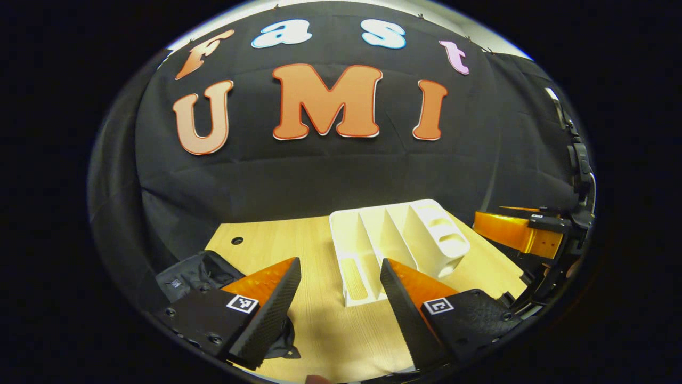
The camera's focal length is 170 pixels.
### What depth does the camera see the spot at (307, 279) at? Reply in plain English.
The depth is 43.6 cm.

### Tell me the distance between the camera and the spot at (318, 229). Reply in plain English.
It's 67.4 cm away.

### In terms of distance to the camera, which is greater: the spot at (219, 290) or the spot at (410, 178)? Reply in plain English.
Farther: the spot at (410, 178)

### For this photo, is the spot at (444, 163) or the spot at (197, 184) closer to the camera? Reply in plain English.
The spot at (197, 184) is nearer the lens.

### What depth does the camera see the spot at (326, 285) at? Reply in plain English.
That's 41.6 cm.

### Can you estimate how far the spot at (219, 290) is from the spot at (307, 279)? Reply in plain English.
I get 42.9 cm.

